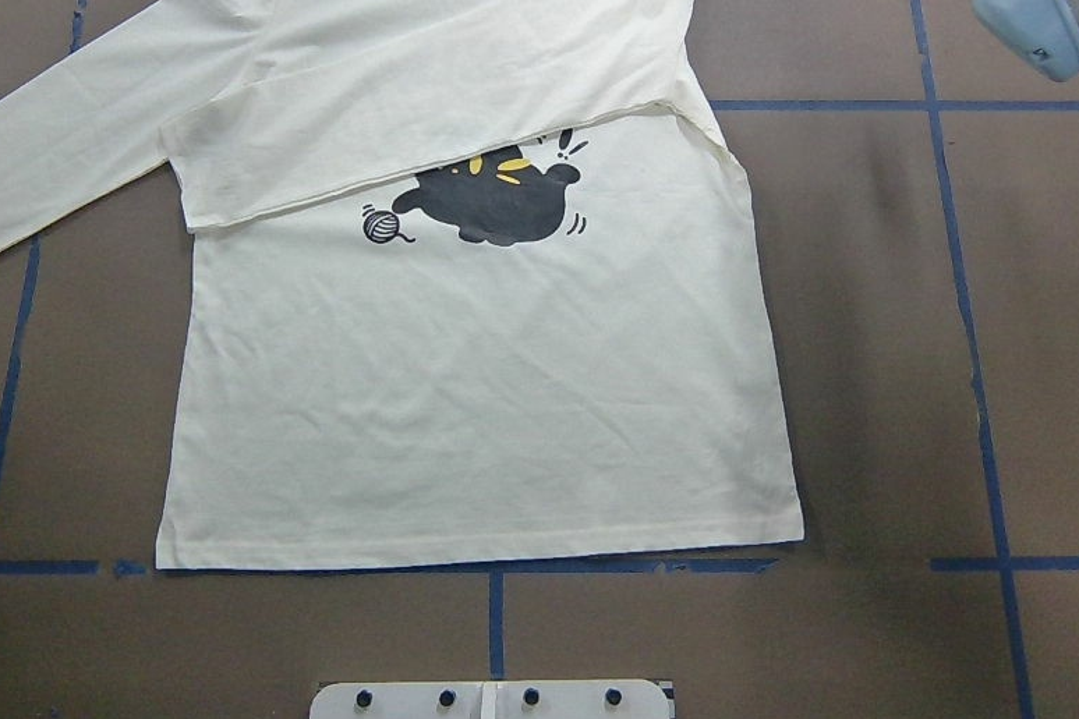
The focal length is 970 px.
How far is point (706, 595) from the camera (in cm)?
75.3
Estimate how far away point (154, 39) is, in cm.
91.1
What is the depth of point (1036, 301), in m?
0.836
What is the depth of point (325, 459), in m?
0.783
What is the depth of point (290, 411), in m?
0.796
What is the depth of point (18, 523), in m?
0.763
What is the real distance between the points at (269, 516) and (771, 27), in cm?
62.6
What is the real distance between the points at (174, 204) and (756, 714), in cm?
62.7
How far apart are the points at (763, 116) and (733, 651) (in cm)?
45.6
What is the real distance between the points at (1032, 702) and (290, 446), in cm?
60.0
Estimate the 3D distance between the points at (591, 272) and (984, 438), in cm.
34.7
